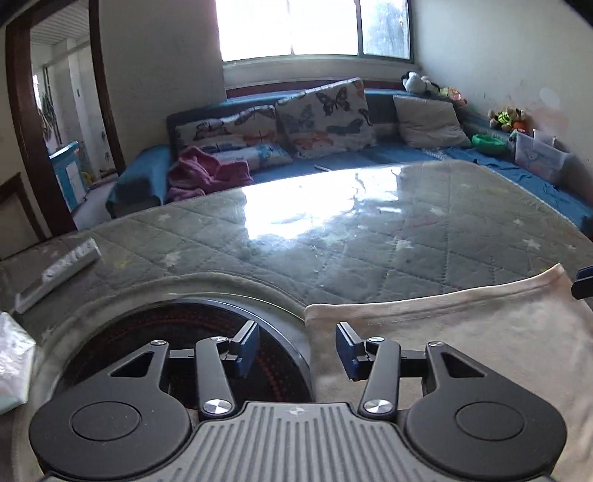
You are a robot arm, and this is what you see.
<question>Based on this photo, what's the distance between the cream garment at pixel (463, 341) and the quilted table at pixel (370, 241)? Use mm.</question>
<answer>138</answer>
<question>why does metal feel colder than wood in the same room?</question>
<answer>metal conducts heat away from your hand faster than wood does.</answer>
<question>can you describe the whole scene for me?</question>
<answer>a black gripper reaches in over a table with a shiny, quilted-looking cover, where a beige cloth lies next to a dark round thing. behind the table there's a blue sofa with patterned cushions and a crumpled purplish cloth on it. a window lets in bright light, and some toys and a clear plastic tub sit off to the right.</answer>
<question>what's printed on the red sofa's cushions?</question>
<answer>the sofa's blue, but butterflies are on one cushion.</answer>
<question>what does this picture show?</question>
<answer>it's a gripper's view over a covered table in a living room, with a blue sofa under a window.</answer>
